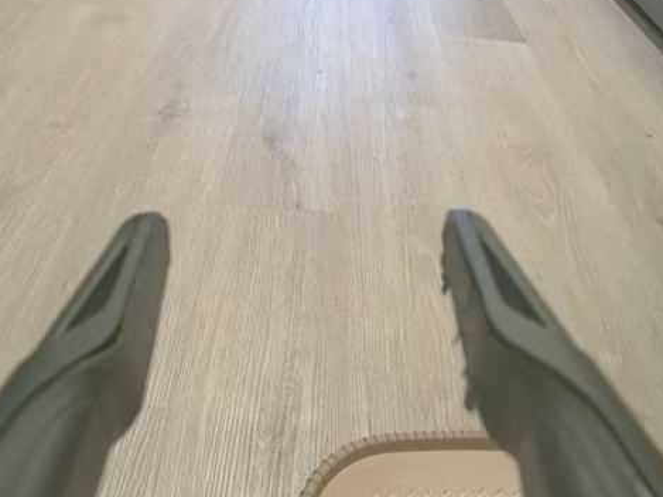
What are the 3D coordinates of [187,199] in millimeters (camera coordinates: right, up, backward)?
(-190, 65, -902)

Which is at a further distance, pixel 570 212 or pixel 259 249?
pixel 570 212

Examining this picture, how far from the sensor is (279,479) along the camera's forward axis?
2.059 feet

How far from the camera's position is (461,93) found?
1194 millimetres

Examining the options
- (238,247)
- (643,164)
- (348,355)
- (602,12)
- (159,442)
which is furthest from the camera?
(602,12)

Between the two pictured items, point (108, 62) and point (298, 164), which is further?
point (108, 62)

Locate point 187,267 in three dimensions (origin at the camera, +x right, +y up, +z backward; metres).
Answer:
(-0.168, -0.020, -0.805)

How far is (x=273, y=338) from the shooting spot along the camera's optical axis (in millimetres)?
740

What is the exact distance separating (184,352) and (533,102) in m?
0.781

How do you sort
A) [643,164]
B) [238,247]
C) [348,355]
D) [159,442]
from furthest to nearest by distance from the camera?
[643,164] > [238,247] > [348,355] > [159,442]

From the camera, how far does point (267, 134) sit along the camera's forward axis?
1.035 meters

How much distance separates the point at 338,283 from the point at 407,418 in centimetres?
18.7

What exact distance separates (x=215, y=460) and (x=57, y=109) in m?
0.649

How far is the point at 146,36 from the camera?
4.097 ft

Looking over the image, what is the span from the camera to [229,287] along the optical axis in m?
0.791

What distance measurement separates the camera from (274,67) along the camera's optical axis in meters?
1.206

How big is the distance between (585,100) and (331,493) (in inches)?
37.98

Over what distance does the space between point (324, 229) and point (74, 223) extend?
0.308 m

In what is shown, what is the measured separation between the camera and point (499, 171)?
1.015m

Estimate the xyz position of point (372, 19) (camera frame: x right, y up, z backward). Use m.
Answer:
(0.084, 0.485, -1.409)

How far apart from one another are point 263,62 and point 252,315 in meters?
0.606

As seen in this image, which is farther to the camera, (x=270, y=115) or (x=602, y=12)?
(x=602, y=12)

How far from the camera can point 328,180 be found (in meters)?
0.958
